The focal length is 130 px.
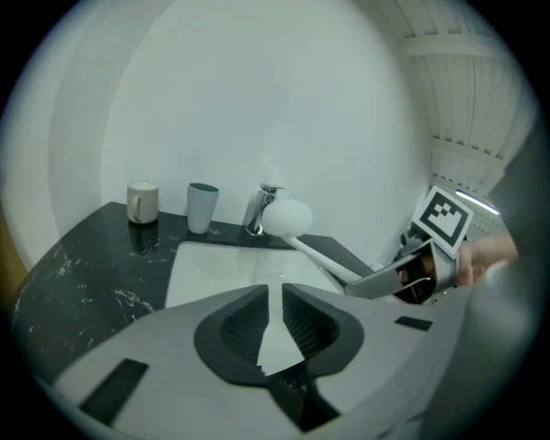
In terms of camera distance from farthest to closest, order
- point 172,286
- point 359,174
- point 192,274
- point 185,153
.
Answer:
1. point 359,174
2. point 185,153
3. point 192,274
4. point 172,286

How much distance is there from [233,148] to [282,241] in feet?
1.274

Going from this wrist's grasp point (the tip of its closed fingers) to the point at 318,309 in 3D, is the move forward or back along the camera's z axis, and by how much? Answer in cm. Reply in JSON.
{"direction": "back", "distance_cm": 4.6}

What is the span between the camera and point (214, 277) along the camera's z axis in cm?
27.7

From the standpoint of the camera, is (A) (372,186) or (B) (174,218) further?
(A) (372,186)

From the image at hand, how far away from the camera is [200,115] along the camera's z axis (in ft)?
0.961

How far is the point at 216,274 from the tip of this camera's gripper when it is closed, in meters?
0.246

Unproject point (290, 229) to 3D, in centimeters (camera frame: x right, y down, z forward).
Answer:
(3.0, 1.7, 25.5)

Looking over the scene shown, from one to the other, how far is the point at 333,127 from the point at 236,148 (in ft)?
1.426

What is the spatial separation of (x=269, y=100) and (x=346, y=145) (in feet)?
1.391

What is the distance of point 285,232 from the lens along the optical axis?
0.847 feet

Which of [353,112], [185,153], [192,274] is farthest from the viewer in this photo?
[353,112]

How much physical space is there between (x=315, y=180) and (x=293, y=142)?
0.660ft

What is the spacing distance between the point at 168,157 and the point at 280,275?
50.4cm

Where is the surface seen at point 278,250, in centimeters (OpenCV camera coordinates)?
(0.9, 11.4, 48.0)

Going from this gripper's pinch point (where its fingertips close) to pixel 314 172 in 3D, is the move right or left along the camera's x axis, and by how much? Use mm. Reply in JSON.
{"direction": "right", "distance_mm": 161}

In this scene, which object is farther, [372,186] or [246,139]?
[372,186]

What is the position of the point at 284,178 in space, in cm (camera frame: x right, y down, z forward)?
(3.7, -16.8, 50.3)

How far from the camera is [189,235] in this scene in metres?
0.338

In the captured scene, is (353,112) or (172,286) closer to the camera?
(172,286)

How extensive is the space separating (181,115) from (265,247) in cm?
50.9

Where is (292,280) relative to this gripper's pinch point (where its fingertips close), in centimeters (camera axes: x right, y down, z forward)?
(4.3, 12.8, 25.7)

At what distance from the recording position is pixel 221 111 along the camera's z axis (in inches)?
12.15

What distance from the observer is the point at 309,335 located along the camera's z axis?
0.067 m

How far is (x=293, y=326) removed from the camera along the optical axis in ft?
0.279

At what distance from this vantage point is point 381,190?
0.805 meters

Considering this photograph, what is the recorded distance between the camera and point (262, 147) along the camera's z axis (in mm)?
416
